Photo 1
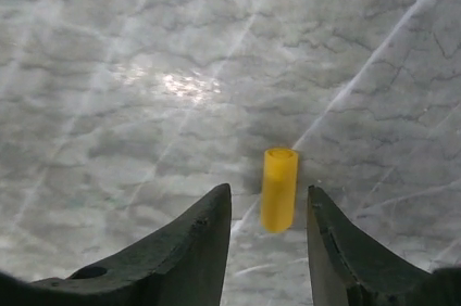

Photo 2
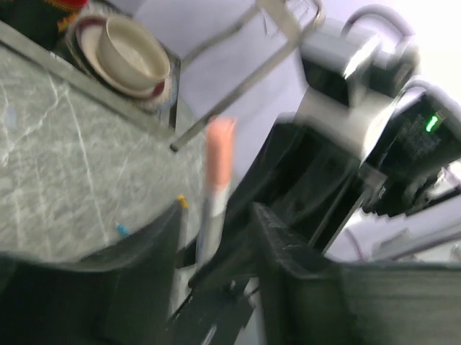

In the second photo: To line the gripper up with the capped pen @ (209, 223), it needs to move 4 millimeters to the left.
